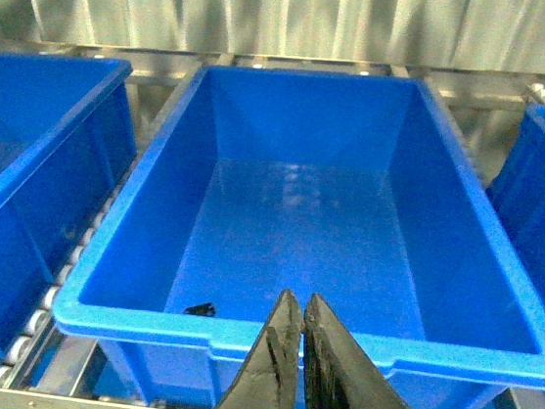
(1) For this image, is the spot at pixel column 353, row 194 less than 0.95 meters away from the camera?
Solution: yes
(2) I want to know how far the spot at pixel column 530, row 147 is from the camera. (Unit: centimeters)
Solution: ~52.7 centimeters
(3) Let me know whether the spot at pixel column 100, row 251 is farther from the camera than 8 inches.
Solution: yes
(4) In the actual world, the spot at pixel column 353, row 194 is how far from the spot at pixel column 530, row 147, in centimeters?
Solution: ~25.7 centimeters
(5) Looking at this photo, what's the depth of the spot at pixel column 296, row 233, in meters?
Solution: ~0.584 meters
